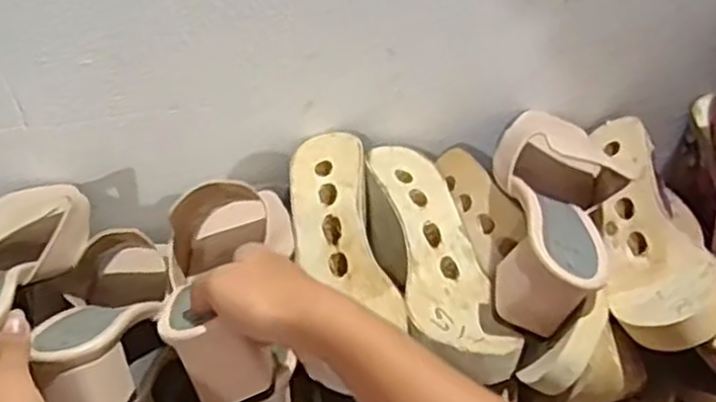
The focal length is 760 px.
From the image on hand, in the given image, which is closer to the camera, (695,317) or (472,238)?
(695,317)

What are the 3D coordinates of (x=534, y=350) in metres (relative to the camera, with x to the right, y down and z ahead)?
(0.119, 0.101, 0.515)

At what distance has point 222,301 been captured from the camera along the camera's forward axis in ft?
1.343

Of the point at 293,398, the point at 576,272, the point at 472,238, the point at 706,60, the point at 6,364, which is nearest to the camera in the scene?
the point at 6,364

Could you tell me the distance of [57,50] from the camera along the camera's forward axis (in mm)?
542

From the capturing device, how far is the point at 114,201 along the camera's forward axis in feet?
2.111

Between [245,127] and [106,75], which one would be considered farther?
[245,127]

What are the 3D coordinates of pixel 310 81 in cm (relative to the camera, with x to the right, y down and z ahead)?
(-3.8, -9.5, 60.5)

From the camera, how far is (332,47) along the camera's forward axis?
0.585m

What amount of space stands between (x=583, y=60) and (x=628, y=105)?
0.069 meters

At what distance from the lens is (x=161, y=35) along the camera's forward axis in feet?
1.797

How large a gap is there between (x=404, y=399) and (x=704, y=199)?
1.452 ft

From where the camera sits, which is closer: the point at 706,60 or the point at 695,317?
the point at 695,317

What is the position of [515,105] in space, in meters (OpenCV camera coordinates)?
(0.135, -0.083, 0.659)

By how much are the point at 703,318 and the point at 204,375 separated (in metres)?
0.321

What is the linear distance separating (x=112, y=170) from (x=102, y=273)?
88mm

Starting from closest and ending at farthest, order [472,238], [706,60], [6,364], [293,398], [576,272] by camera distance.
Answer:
1. [6,364]
2. [576,272]
3. [293,398]
4. [472,238]
5. [706,60]

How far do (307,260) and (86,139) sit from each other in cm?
20.3

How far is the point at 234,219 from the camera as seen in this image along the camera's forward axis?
2.083 ft

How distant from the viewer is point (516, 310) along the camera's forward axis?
49.3 centimetres

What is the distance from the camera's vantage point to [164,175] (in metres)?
0.645

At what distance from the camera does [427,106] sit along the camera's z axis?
0.634m

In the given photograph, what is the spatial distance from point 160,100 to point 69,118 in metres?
0.072
